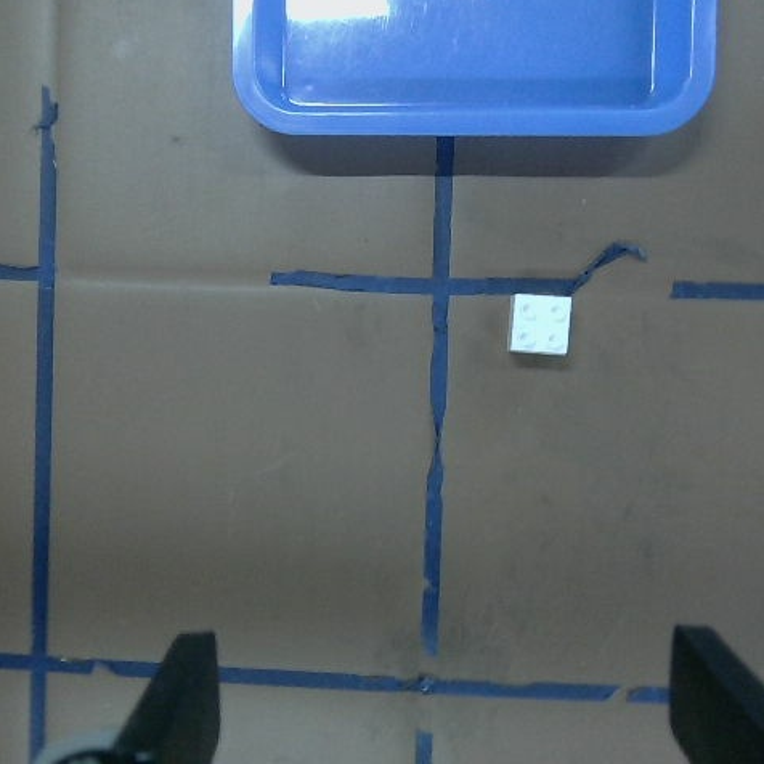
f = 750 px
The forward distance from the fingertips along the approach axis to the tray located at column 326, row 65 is 0.301 metres.
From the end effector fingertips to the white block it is 0.285 metres.
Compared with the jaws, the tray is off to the left.
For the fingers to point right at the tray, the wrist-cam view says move up.
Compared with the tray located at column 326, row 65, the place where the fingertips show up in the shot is lower.
